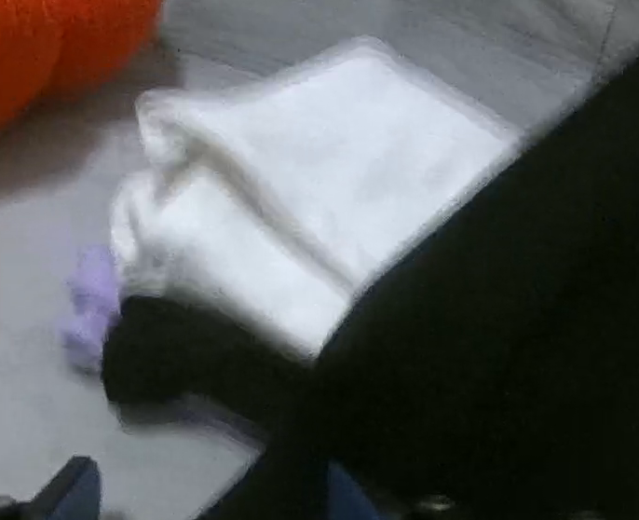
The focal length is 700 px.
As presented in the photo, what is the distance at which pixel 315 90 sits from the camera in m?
0.241

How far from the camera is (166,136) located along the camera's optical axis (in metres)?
0.187

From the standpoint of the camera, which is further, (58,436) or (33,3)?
(33,3)

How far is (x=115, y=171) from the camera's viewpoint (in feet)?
1.042

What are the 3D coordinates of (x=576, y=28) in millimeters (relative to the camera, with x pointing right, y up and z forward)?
(169, 149, 413)

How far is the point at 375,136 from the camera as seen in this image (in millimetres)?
233

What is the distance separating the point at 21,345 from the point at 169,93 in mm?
217

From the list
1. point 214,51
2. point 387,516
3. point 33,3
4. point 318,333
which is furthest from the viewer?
point 214,51

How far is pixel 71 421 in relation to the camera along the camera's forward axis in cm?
19.5

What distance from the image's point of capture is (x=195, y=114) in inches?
7.33

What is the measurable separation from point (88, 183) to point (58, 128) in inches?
2.14

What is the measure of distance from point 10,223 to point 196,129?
127mm

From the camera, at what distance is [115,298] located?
0.703ft

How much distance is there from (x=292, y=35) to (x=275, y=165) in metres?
0.272

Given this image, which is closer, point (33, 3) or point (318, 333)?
point (318, 333)

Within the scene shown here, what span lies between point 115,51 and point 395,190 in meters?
0.193

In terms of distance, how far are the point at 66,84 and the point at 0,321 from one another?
0.479 ft

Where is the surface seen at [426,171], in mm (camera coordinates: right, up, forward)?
(36, 29, 229)

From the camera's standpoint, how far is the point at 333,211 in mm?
189

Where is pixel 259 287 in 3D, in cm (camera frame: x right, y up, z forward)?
(-1.5, -0.7, 17.6)

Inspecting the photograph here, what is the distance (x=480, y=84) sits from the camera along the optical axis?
41.9cm

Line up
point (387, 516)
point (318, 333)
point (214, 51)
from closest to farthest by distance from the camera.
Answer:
point (387, 516) → point (318, 333) → point (214, 51)
